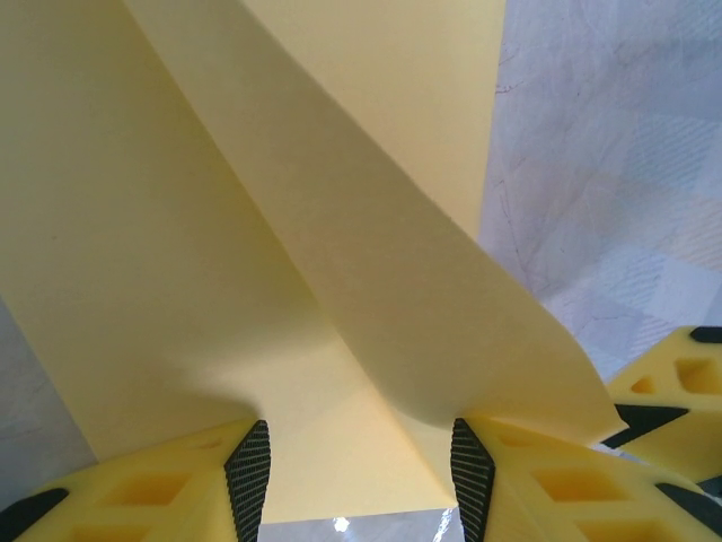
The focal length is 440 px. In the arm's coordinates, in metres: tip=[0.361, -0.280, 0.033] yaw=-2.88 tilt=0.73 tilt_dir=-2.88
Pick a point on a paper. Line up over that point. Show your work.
Paper: at (227, 226)
Where the gripper would land: (317, 406)
Offset right in the image ≈ -0.016 m
Offset up in the image ≈ 0.049 m
Image right, in the arm's axes = (cos(yaw), sin(yaw)) = (cos(-2.88), sin(-2.88)) = (-0.966, -0.259)
Image up, in the arm's axes = (-sin(yaw), cos(yaw)) = (0.259, -0.966)
Move = offset right × image right + offset up × image up = -0.016 × (-0.966, -0.259) + 0.049 × (0.259, -0.966) = (0.028, -0.043) m
New position = tip + move = (0.361, -0.280) + (0.028, -0.043) = (0.389, -0.323) m
Distance to move = √(0.028² + (-0.043)²) = 0.051 m
Lined up to begin with (within 0.02 m)? 0.051 ≥ 0.02, so no
